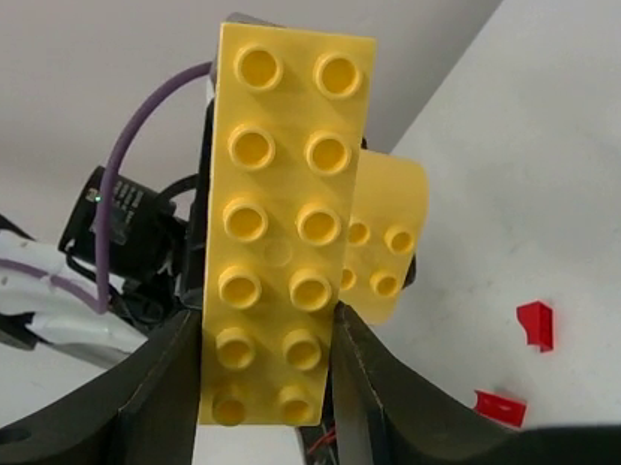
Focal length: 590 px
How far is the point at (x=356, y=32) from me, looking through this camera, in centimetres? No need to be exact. I'd estimate 73 centimetres.
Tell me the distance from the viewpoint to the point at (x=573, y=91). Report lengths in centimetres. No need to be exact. 51 centimetres.
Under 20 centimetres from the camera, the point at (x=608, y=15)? no
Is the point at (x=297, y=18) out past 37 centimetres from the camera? yes
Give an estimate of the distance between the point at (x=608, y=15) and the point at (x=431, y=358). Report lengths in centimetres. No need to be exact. It comes to 33 centimetres.
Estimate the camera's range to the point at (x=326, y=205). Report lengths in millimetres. I'd estimate 128 millimetres.
